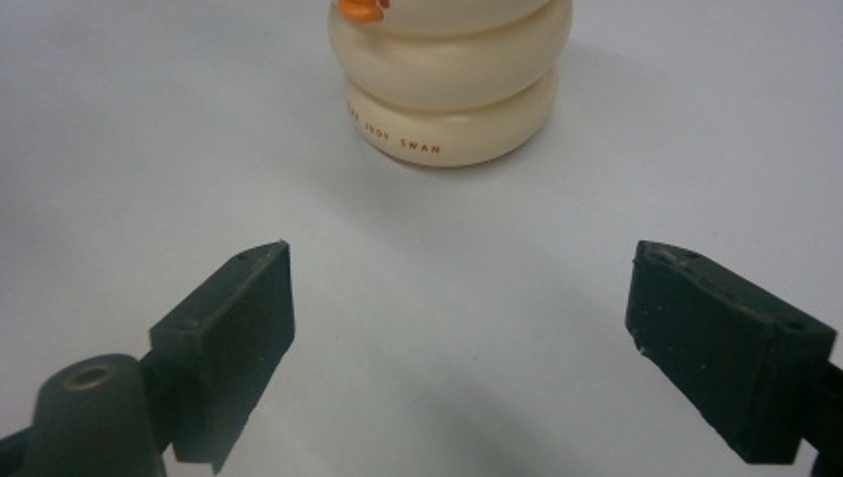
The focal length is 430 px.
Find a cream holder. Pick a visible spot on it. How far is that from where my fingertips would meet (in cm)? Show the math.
Where the fingertips would meet: pixel (454, 270), depth: about 11.2 cm
Cream holder: pixel (452, 94), depth: about 15.9 cm
Forward = object depth - fingertip depth = 15.9 - 11.2 = 4.7 cm
Right of the fingertips: about 0.3 cm
Down from the fingertips: about -6.1 cm
Straight-line distance = sqrt(forward^2 + right^2 + down^2) = sqrt(4.7^2 + 0.3^2 + (-6.1)^2) = 7.7 cm
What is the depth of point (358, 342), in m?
0.157
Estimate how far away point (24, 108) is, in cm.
25.7
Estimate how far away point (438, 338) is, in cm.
15.5
